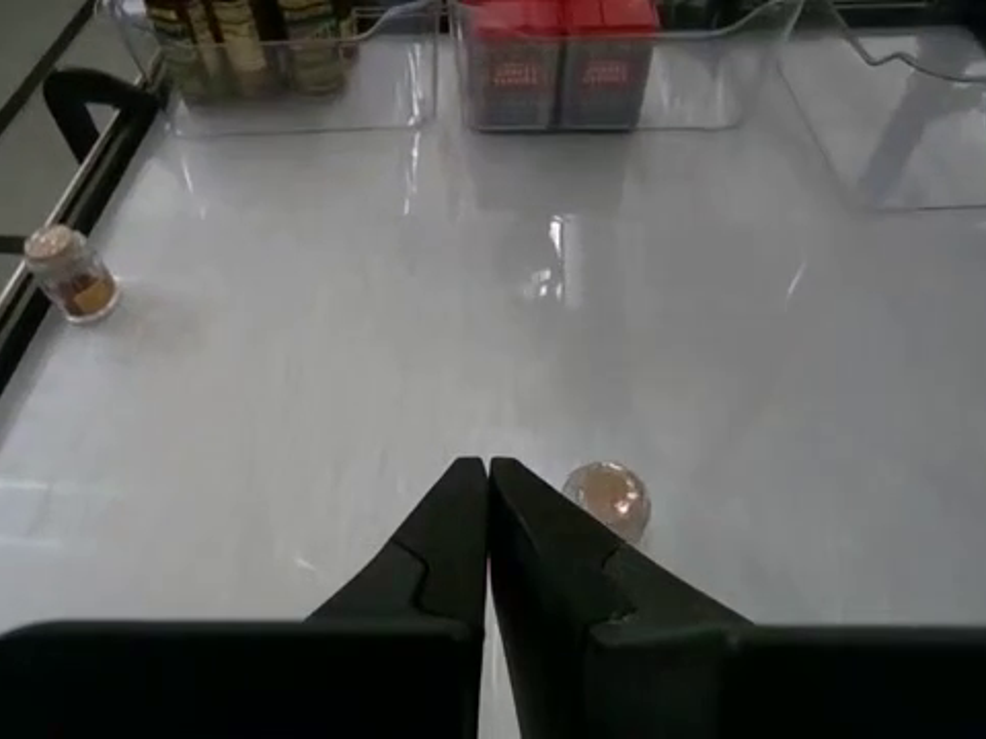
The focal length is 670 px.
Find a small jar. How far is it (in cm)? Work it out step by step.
Location: (70, 274)
Opposite edges: (39, 232), (102, 316)
Size in the image = √((102 - 39)² + (316 - 232)²) = 105 px
Physical size ≈ 6.4 cm
Distance = focal length · physical size / size in the image = 670 · 6.4 / 105 = 40.8 cm
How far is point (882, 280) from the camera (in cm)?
42.3
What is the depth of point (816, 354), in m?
0.394
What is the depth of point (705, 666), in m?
0.040
